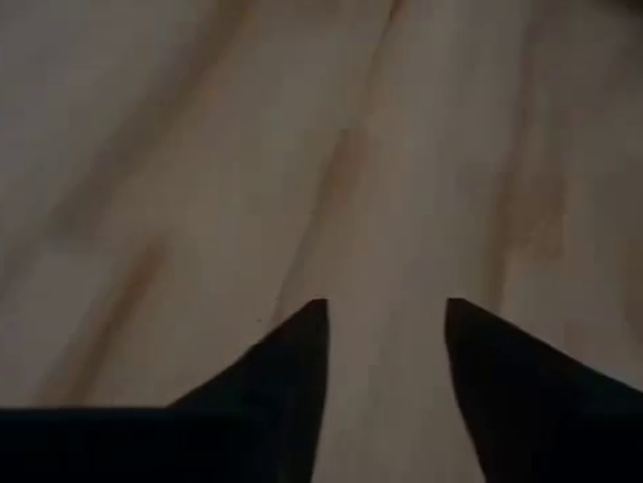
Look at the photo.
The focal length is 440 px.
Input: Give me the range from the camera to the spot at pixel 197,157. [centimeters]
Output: about 30.3 centimeters
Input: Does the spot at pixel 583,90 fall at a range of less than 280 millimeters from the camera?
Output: no
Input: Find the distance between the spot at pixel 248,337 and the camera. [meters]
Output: about 0.247 meters
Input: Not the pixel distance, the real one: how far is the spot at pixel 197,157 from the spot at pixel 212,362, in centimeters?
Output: about 14.1 centimeters
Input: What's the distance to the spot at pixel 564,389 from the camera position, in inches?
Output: about 2.3 inches
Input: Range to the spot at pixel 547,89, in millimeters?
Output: about 416 millimeters
